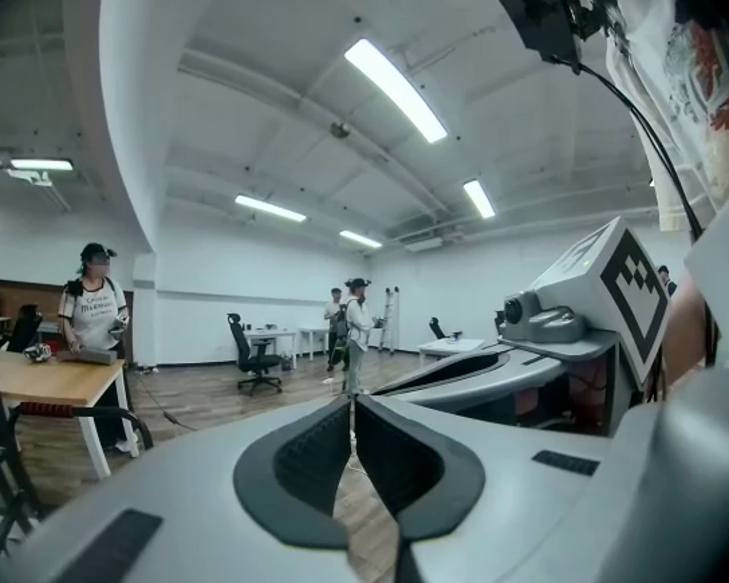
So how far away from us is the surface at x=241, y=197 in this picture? approximately 261 cm
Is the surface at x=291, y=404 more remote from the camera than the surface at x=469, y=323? no
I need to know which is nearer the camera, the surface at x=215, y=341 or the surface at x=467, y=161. the surface at x=467, y=161
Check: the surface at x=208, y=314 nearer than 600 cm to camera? yes
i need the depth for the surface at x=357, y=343 approximately 241 cm
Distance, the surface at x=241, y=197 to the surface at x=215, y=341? approximately 280 cm
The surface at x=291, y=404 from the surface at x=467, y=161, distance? approximately 447 cm
